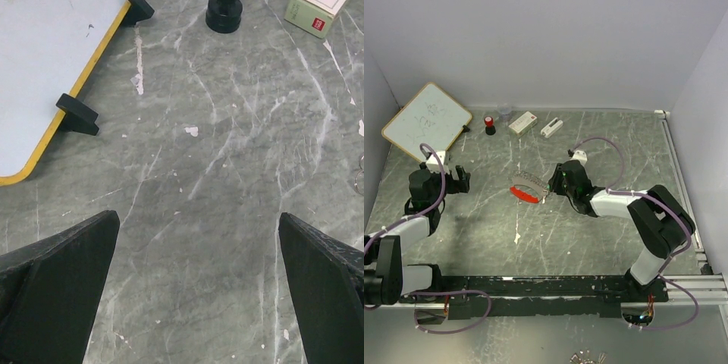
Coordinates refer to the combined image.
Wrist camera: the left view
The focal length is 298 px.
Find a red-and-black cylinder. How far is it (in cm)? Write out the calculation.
Position in the image: (224, 14)
Edges: (205, 16), (240, 16)
Apparent span = 240 − 205 = 35 px
Real span ≈ 3.9 cm
Distance from the camera = focal length × real span / apparent span = 298 × 3.9 / 35 = 33.2 cm
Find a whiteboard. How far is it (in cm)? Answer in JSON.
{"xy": [28, 68], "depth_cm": 23.3}
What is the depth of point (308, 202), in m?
0.266
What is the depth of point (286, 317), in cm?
22.5
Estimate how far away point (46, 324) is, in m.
0.087
